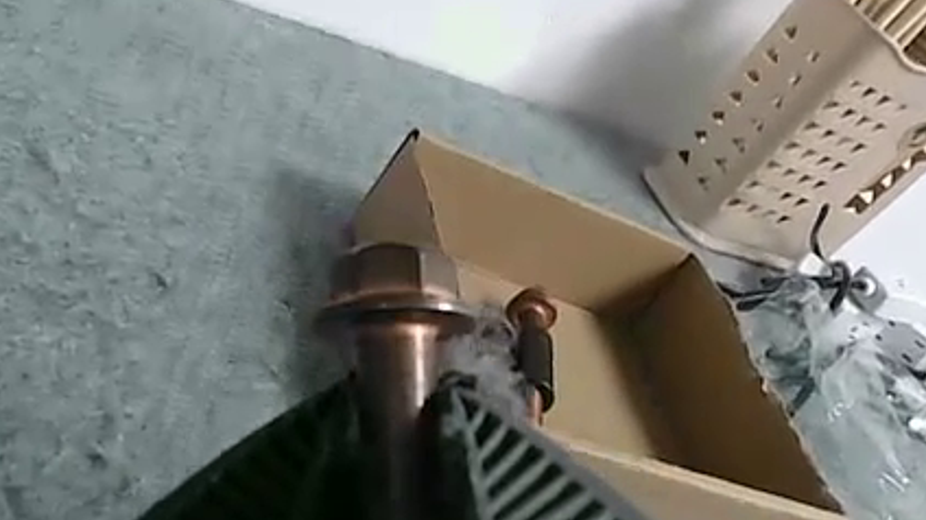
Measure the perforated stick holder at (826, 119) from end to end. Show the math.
Actual size ≈ 15.6 cm
Edges: (725, 250), (899, 48)
Apparent size = √((899 - 725)² + (250 - 48)²) = 267 px
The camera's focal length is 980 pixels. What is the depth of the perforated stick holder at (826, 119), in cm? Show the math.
Distance = focal length · actual size / apparent size = 980 · 15.6 / 267 = 57.3 cm
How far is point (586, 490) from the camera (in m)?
0.09
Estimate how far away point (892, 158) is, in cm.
62.4
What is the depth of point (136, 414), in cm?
26.5
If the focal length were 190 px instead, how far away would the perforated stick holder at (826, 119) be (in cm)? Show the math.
Distance = focal length · actual size / apparent size = 190 · 15.6 / 267 = 11.1 cm
